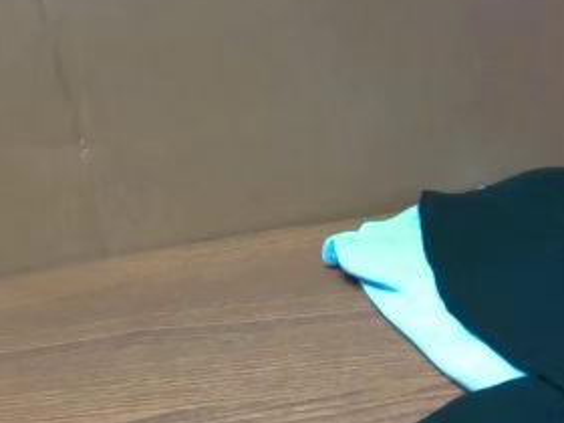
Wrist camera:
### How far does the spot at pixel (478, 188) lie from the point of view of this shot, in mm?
647 mm

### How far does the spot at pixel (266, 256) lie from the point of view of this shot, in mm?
584 mm

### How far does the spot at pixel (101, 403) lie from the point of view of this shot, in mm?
409 mm

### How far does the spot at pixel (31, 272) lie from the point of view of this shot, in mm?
614 mm

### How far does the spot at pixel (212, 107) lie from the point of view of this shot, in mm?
581 mm

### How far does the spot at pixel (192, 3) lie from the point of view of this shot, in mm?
542 mm

